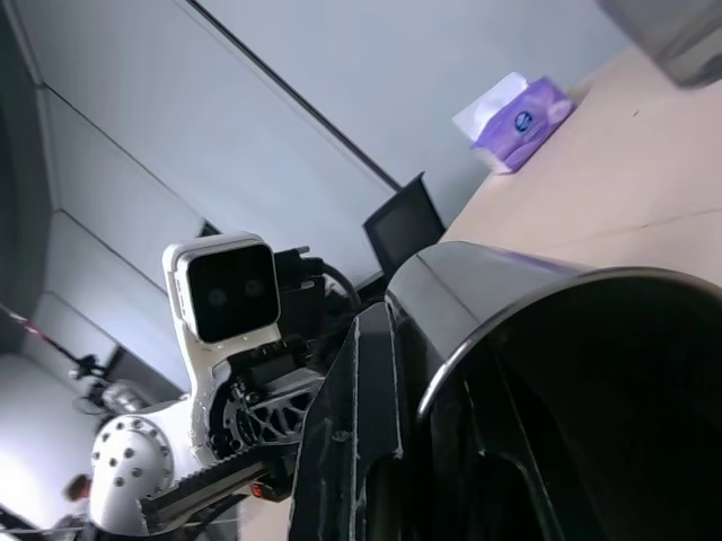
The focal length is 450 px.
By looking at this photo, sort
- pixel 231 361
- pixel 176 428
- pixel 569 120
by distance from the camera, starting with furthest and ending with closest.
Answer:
pixel 569 120
pixel 176 428
pixel 231 361

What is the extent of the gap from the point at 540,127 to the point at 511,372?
0.621 m

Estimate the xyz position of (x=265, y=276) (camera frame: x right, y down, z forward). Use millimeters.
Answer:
(-42, 3, 208)

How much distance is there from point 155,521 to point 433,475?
0.113 m

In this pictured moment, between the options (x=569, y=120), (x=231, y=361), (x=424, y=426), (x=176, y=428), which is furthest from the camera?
(x=569, y=120)

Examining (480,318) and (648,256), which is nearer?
(480,318)

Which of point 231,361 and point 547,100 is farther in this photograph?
point 547,100

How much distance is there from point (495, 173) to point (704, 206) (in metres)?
0.442

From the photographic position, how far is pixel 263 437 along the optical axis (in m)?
0.161

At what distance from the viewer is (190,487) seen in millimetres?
143

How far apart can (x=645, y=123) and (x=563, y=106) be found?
0.702 feet

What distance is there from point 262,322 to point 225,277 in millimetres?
27

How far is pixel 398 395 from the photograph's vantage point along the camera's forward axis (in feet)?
0.203

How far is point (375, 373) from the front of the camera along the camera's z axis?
0.217 feet

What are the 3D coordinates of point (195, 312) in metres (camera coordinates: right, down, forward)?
(-0.070, 0.018, 0.193)

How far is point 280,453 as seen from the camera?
0.159 m

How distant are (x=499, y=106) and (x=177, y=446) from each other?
602 millimetres

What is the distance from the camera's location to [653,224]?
296mm

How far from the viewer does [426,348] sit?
0.067 metres

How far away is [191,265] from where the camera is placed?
0.622ft

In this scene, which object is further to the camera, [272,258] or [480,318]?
[272,258]

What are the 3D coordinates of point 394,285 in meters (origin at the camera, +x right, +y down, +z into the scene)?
(0.009, 0.004, 0.108)

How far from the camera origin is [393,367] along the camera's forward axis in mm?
67
